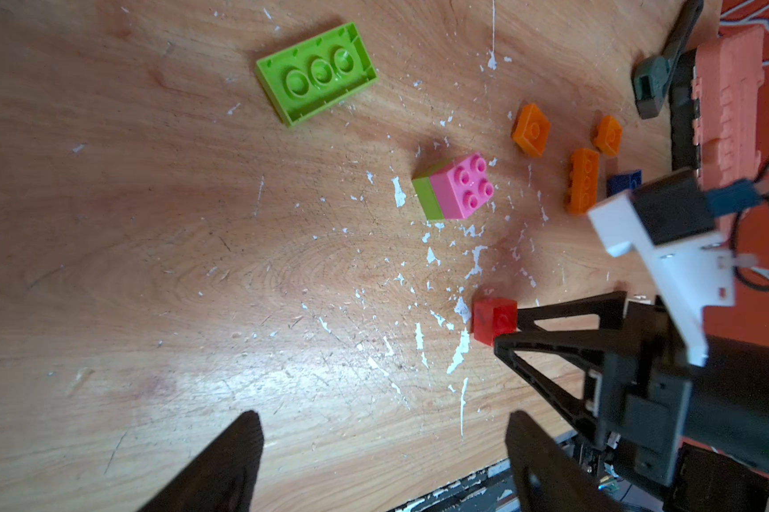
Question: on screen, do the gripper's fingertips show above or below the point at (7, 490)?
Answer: above

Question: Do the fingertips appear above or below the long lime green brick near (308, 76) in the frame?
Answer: below

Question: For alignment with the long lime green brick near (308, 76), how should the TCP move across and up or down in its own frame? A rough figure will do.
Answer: 4 centimeters left / 10 centimeters up

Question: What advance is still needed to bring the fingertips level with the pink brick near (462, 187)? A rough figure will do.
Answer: 13 centimeters

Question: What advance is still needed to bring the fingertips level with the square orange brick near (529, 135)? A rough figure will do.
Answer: 22 centimeters

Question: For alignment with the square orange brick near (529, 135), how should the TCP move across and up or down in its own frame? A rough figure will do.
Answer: 13 centimeters right / 6 centimeters up

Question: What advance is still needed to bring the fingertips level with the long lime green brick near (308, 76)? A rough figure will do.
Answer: 13 centimeters

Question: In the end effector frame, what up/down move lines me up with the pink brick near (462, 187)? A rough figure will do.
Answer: 4 centimeters up

